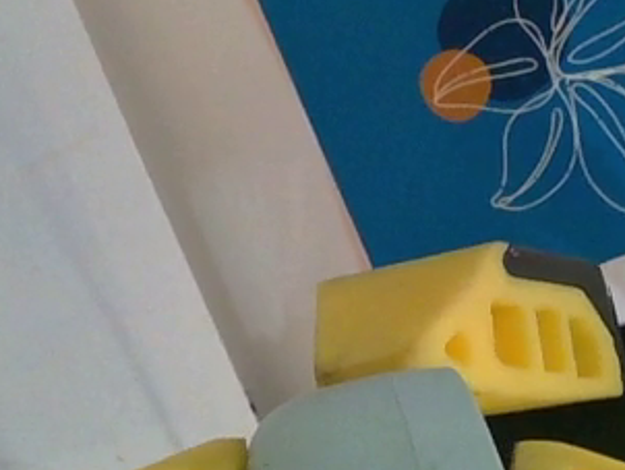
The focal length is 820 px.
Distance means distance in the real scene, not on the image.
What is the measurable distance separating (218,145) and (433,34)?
22.4 centimetres

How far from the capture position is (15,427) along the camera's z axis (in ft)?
1.542

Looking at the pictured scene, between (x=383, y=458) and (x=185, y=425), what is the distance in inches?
21.86

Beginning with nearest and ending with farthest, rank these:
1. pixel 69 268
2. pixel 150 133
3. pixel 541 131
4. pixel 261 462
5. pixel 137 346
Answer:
pixel 261 462 → pixel 69 268 → pixel 137 346 → pixel 541 131 → pixel 150 133

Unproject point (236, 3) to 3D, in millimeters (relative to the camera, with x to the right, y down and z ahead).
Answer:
(-68, -209, 729)

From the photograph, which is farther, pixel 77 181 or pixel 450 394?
pixel 77 181

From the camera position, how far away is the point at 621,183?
662 mm

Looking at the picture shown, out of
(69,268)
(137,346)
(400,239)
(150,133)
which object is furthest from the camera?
(150,133)

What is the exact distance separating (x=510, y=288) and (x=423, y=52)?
58.6 cm

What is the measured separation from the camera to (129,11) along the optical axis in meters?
0.761

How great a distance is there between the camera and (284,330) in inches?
30.58

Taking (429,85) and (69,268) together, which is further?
(429,85)

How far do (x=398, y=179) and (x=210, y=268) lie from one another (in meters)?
0.203

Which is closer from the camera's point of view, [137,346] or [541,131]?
[137,346]

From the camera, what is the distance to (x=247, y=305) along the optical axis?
78.2 cm

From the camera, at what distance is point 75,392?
522 mm

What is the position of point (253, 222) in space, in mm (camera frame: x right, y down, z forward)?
(-54, -12, 765)

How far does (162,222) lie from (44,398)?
221mm

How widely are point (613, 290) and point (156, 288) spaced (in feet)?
1.243

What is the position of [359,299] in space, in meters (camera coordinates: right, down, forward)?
(0.008, 0.010, 0.133)

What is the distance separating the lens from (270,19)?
0.723 meters

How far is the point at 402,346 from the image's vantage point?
115mm

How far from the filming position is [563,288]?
5.63 inches
